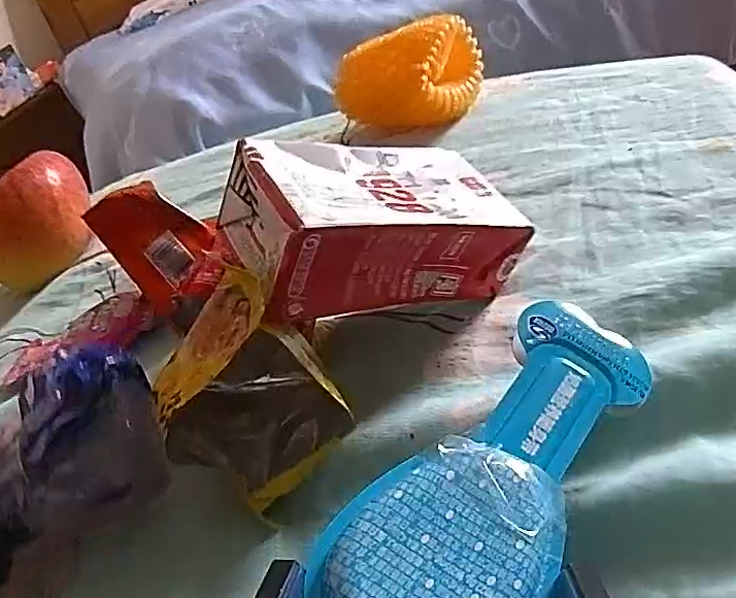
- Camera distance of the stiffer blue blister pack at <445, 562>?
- 4.2 in
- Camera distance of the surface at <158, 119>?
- 20.9 in
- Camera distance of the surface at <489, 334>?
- 7.8 in
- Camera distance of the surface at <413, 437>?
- 6.9 in
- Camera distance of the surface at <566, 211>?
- 9.4 in
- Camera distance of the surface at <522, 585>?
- 4.1 in
